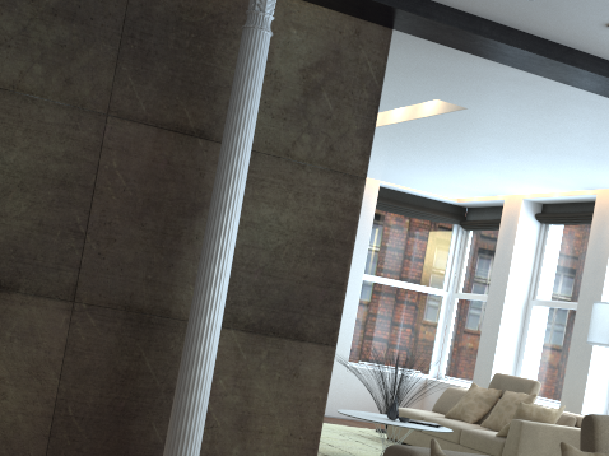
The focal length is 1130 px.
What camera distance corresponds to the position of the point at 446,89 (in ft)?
27.8

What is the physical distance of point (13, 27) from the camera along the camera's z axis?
5976 millimetres

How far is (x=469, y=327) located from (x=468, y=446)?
4.05m

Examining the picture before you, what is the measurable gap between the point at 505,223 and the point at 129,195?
8.04 meters

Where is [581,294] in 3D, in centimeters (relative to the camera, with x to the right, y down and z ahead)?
(294, 70, 1178)

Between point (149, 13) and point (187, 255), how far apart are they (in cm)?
130

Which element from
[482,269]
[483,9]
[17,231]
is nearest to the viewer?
[17,231]

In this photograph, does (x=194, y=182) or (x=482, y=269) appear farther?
(x=482, y=269)

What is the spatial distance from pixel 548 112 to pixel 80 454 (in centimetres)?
444

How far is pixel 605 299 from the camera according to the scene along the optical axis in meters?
11.5

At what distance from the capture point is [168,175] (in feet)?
20.5

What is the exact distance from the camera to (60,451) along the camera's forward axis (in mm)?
6024

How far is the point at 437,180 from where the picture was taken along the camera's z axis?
13070 mm

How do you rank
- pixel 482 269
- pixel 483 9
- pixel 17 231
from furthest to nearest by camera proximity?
pixel 482 269, pixel 483 9, pixel 17 231

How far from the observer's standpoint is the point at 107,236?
242 inches

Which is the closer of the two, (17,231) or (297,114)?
(17,231)

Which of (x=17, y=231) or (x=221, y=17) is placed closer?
(x=17, y=231)

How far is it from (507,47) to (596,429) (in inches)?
111

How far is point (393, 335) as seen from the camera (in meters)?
14.7

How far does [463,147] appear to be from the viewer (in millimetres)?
10666

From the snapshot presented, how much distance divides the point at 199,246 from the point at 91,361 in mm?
855

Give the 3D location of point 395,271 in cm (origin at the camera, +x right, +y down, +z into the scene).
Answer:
(119, 57, 1473)

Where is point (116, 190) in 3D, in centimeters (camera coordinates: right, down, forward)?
(-99, -19, 616)
